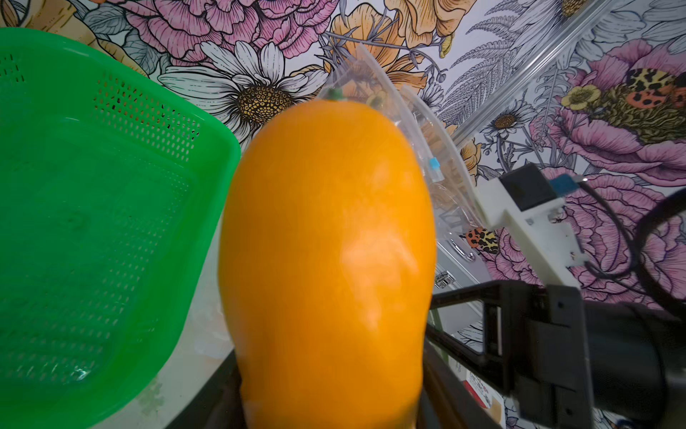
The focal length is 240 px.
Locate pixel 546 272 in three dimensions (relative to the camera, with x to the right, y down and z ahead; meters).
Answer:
(0.138, 0.040, 0.157)

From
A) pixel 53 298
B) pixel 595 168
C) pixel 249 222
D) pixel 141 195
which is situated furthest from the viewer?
pixel 595 168

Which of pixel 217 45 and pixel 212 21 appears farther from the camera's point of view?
pixel 217 45

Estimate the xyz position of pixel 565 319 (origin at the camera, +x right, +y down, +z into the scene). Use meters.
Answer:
(0.124, 0.057, 0.130)

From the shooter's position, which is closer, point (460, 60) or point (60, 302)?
point (60, 302)

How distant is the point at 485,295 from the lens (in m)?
0.174

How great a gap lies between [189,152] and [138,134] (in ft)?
0.228

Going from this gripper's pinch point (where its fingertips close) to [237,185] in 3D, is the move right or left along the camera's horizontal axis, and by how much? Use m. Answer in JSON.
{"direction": "left", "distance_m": 0.028}

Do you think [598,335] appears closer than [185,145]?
Yes

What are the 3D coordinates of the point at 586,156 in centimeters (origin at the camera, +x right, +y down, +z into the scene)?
(58.7, -11.2, 56.2)

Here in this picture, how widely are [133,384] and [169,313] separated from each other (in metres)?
0.048

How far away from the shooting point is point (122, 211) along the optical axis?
1.013 feet

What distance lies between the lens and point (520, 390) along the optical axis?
0.440ft

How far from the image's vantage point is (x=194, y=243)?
250 mm

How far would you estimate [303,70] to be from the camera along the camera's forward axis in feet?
1.499

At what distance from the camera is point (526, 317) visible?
0.503ft

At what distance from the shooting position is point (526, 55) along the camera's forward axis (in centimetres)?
64.1

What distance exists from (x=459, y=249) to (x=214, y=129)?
553 mm

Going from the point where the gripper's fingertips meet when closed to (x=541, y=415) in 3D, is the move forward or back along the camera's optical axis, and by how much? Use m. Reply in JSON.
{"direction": "forward", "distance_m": 0.031}

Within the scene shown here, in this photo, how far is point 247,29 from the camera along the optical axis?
1.253 feet

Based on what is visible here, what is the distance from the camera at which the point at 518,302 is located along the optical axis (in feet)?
0.521

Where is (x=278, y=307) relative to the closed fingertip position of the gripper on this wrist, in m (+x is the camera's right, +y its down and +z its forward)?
(-0.014, -0.028, -0.037)

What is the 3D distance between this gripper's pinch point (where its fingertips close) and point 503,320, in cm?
13.0

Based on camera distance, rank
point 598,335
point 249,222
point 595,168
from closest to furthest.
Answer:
point 249,222, point 598,335, point 595,168

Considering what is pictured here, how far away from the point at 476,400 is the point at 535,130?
2.625 ft

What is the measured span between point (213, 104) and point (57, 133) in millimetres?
210

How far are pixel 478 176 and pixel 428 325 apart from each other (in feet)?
2.185
